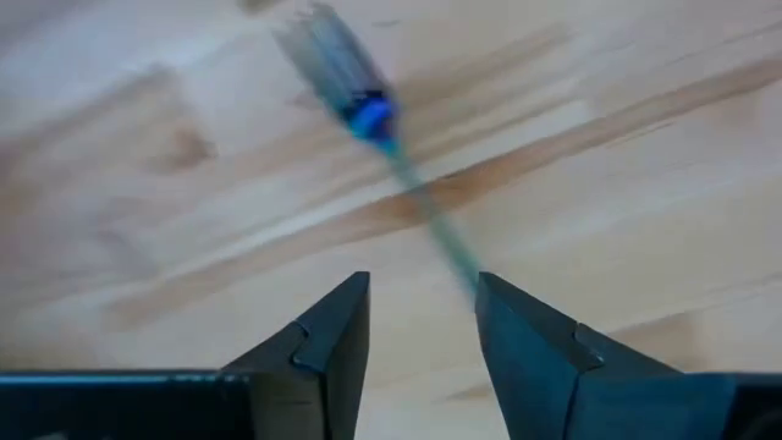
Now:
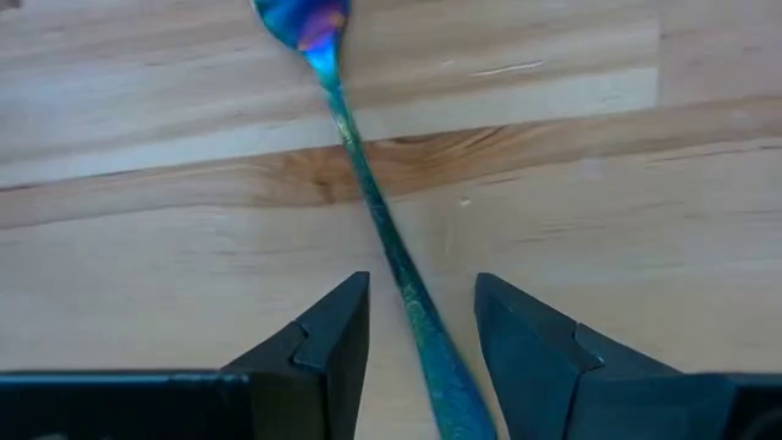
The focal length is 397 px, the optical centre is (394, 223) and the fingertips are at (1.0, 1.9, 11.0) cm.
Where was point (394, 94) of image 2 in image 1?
[438, 150]
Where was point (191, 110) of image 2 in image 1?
[320, 189]
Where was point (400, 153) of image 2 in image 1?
[450, 184]
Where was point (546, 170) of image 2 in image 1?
[540, 172]
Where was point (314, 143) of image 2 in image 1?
[397, 190]
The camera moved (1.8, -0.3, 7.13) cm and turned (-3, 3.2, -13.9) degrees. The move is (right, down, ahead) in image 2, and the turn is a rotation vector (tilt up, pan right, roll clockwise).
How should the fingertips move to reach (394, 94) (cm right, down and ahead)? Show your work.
Same point in image 1: (438, 150)
Lens distortion: small
Without the rotation = (438, 150) rotated by (3, -3.2, 13.9) degrees = (435, 139)
Disparity in y = 139 - 94 = 45 px
Pixels from centre = 139 - 223 = -84 px
Depth = (focal length * move down - pixels from centre * move ahead) / disparity = (397 * (-0.3) - (-84) * 7.13) / 45 = (-119.1 - (-598.92)) / 45 = 479.82 / 45 = 10.7 cm
Right of the camera = (x - centre x) * depth / focal length = (394 - 394) * 10.7 / 397 = 0.0 cm
Down from the camera = (y - centre y) * depth / focal length = (94 - 223) * 10.7 / 397 = -3.5 cm
Offset = (right, down, depth) - fingertips = (0.0, -3.5, 10.7) - (1.0, 1.9, 11.0) = (-1.0, -5.4, -0.3) cm
Would closing now pinch that exact spot? no
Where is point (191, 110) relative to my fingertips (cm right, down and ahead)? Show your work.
Same point in image 1: (320, 189)
Lens distortion: small
Without the rotation = (320, 189) rotated by (3, -3.2, 13.9) degrees = (310, 148)
Disparity in x = 310 - 191 = 119 px
Pixels from centre = 310 - 394 = -84 px
Depth = (focal length * move right - pixels from centre * move ahead) / disparity = (397 * 1.8 - (-84) * 7.13) / 119 = (714.6 - (-598.92)) / 119 = 1313.52 / 119 = 11.0 cm
Right of the camera = (x - centre x) * depth / focal length = (191 - 394) * 11.0 / 397 = -5.6 cm
Down from the camera = (y - centre y) * depth / focal length = (110 - 223) * 11.0 / 397 = -3.1 cm
Offset = (right, down, depth) - fingertips = (-5.6, -3.1, 11.0) - (1.0, 1.9, 11.0) = (-6.6, -5.0, 0.0) cm
Would closing now pinch that exact spot? no
